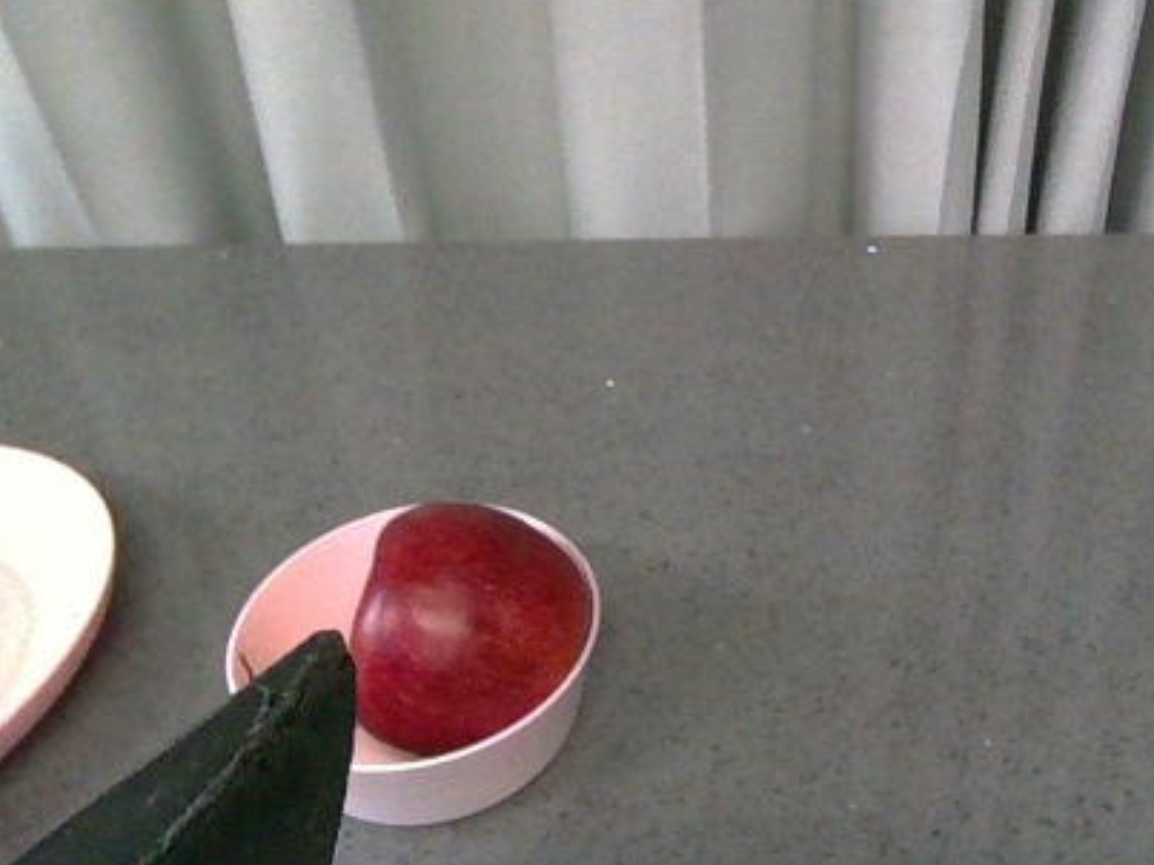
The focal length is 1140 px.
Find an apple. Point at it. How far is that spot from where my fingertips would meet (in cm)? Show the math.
Where the fingertips would meet: at (820, 665), depth ≈ 10.0 cm
Apple: at (473, 617), depth ≈ 34.8 cm
Forward = object depth - fingertip depth = 34.8 - 10.0 = 24.8 cm
Right of the fingertips ≈ -8.6 cm
Down from the fingertips ≈ 4.1 cm
Distance = √(forward² + right² + down²) = √(24.8² + (-8.6)² + 4.1²) = 26.6 cm
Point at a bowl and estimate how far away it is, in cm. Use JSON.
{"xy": [313, 588], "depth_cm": 41.8}
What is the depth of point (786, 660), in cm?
42.4
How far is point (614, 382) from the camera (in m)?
0.593
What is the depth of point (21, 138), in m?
0.695
